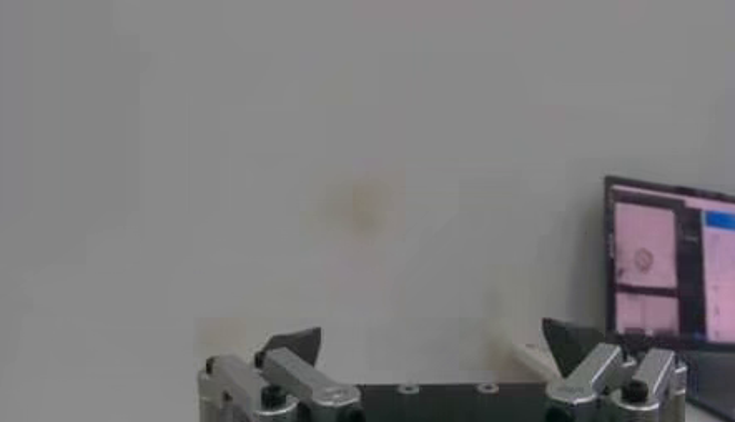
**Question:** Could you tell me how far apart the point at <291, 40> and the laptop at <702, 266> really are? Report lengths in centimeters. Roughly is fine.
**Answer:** 66 cm

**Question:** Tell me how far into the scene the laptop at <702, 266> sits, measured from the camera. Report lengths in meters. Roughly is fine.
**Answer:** 0.78 m

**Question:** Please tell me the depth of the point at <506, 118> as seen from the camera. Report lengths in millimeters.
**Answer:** 755 mm

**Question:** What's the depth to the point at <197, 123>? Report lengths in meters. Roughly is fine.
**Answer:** 0.68 m

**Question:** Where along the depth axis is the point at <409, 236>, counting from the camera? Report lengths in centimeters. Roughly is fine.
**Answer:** 74 cm

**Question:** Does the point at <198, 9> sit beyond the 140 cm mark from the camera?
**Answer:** no

